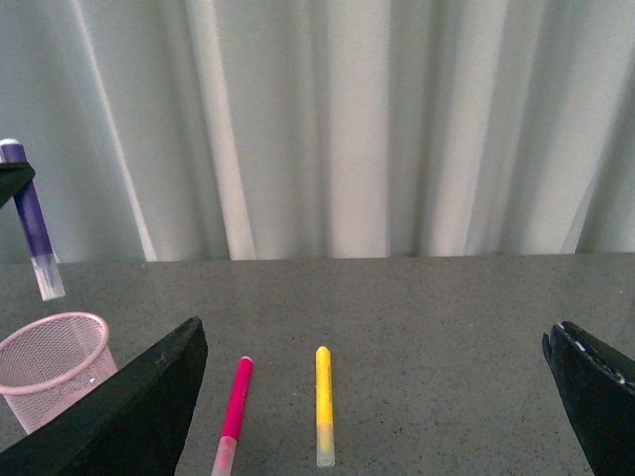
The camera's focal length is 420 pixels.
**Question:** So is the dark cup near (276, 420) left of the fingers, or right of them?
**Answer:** dark cup not visible

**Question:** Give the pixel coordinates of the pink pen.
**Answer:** (233, 405)

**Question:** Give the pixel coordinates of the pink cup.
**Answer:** (53, 365)

